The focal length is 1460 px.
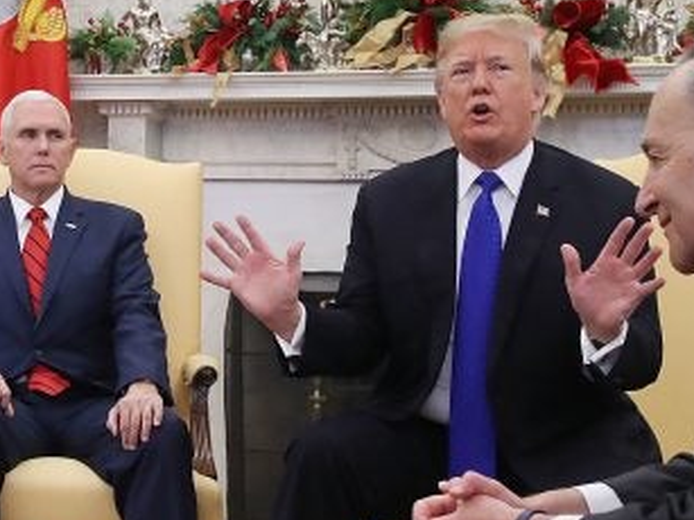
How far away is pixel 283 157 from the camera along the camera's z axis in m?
4.99

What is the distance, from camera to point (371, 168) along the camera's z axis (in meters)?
4.94

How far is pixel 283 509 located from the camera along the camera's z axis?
279 centimetres

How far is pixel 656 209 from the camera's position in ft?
6.35

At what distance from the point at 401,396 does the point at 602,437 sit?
0.41 m

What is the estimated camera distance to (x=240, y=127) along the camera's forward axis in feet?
16.5

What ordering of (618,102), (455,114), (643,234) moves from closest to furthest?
(643,234) < (455,114) < (618,102)

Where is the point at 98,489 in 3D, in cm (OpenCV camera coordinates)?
(-53, 50, 310)

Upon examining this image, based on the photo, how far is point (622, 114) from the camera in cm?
477

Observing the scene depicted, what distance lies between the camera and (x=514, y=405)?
2926 mm

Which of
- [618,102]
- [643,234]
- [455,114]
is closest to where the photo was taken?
[643,234]

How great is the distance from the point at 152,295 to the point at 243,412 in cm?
146

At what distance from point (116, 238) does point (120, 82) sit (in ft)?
4.70

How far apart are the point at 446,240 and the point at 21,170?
1143mm

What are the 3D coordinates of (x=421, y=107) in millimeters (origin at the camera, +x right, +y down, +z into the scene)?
(238, -498, 4886)

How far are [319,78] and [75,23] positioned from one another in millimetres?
1091

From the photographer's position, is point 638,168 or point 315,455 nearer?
point 315,455

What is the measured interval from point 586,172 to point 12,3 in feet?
7.98

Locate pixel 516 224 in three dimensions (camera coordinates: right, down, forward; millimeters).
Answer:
(346, -70, 3091)

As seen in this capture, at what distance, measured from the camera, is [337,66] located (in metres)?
4.88

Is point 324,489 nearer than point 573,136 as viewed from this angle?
Yes

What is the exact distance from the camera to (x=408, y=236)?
3146 millimetres
